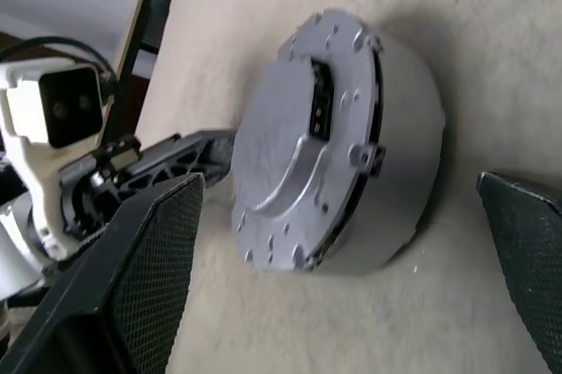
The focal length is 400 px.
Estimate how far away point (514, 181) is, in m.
0.083
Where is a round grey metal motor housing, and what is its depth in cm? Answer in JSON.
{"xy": [336, 154], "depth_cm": 10.5}
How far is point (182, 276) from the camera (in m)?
0.083
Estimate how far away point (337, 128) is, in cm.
10.8
